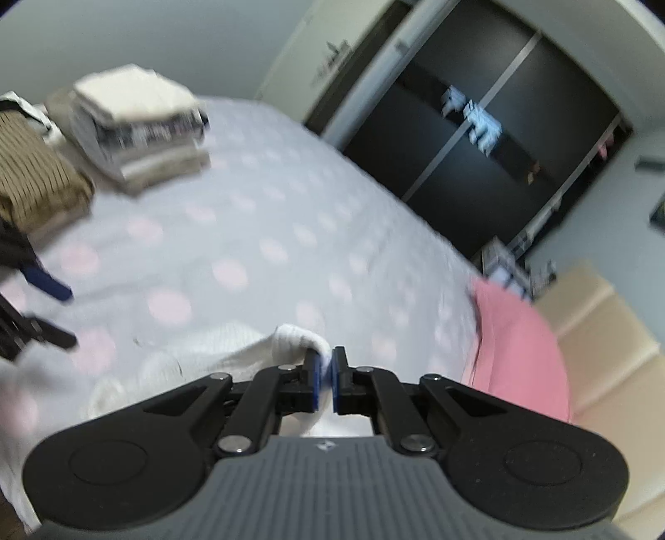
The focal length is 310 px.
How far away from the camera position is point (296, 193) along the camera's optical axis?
3.162 feet

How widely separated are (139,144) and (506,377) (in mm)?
1075

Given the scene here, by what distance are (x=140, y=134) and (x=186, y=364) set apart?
46.9cm

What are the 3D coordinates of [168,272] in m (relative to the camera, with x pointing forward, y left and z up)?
(0.495, 0.285, 0.013)

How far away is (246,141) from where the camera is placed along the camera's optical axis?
106.2 cm

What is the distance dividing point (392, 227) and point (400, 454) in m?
1.216

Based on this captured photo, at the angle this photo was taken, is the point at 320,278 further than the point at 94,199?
Yes

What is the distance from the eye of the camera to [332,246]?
855 millimetres

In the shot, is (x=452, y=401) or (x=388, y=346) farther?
(x=388, y=346)

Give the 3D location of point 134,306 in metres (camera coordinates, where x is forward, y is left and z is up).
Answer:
(0.412, 0.305, -0.040)

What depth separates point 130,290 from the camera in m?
0.426

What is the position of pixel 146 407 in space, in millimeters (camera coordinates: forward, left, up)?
(65, 47, -33)

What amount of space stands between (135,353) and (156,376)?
4.6 centimetres

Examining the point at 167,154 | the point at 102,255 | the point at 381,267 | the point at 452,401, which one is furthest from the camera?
the point at 381,267

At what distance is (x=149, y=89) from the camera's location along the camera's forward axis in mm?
540

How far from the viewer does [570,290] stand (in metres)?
1.224

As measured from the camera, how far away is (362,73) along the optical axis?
1.899 metres

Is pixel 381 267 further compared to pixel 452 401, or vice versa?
pixel 381 267

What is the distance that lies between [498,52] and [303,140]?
156.6 cm

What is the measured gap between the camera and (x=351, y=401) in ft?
0.288

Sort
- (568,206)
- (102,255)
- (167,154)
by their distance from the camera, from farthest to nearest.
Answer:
1. (568,206)
2. (167,154)
3. (102,255)

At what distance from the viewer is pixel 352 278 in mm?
800

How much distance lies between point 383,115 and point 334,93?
40.8 cm
